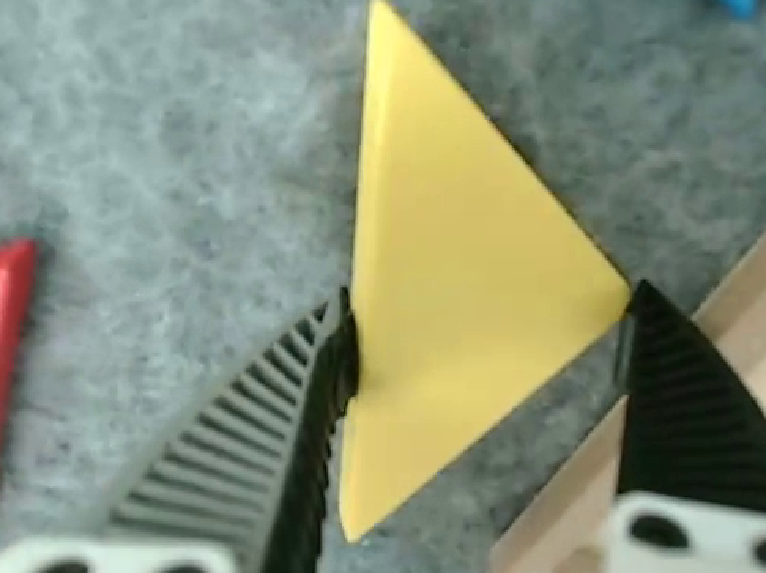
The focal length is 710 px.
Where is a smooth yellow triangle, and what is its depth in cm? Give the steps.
Location: (484, 290)
Opposite edges: (353, 269), (627, 285)
Apparent size = sqrt((627 - 353)^2 + (285 - 269)^2) = 274 px
Physical size: about 4.6 cm
Depth = focal length * physical size / apparent size = 710 * 4.6 / 274 = 11.9 cm
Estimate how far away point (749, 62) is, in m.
0.099
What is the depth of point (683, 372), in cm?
10.0
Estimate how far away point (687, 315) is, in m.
0.124
